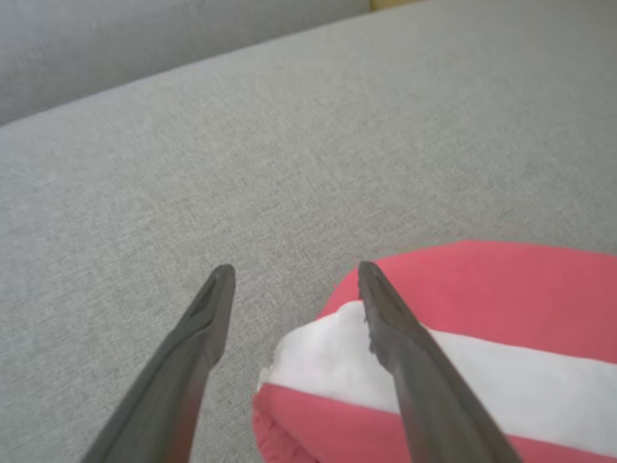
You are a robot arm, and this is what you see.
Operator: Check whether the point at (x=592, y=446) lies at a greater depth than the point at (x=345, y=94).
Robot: no
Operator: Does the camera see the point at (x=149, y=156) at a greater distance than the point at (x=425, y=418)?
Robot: yes
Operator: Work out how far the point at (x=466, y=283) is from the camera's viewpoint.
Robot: Somewhere near 13.0 centimeters.
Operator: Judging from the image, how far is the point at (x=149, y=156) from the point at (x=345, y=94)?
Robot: I'd say 14.1 centimeters.
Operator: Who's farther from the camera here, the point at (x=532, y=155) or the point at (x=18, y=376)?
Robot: My answer is the point at (x=532, y=155).
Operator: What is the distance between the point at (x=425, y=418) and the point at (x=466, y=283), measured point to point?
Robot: Estimated: 8.0 centimeters.
